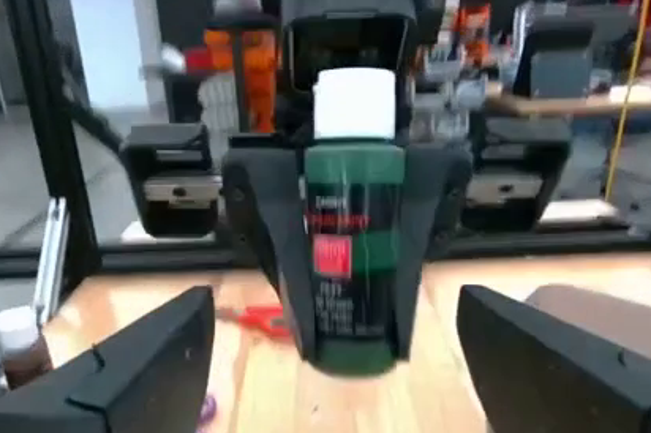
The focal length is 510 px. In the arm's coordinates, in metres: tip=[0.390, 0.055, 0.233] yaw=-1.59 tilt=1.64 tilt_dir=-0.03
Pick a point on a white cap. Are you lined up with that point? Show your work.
White cap: at (354, 105)
Going straight down, the gripper lands: below the picture
Gap right in the picture: about 0.015 m
Gap up in the picture: about 0.066 m
Picture right, in the arm's axes = (cos(yaw), sin(yaw)) = (cos(-1.59), sin(-1.59)) = (-0.019, -1.000)
Picture up, in the arm's axes = (-sin(yaw), cos(yaw)) = (1.000, -0.019)
Move = gap right * picture right + gap up * picture up = 0.015 * (-0.019, -1.000) + 0.066 * (1.000, -0.019) = (0.066, -0.016) m
Goal = tip + move = (0.390, 0.055) + (0.066, -0.016) = (0.456, 0.039) m
Length of the move = sqrt(0.066^2 + (-0.016)^2) = 0.068 m
Lined up (within 0.02 m)? 0.068 >= 0.02, so no
